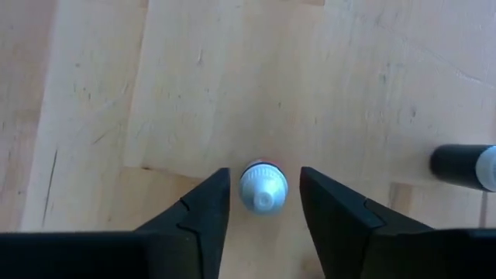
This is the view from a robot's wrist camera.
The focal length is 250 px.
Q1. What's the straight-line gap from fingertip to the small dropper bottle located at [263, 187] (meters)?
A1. 0.013 meters.

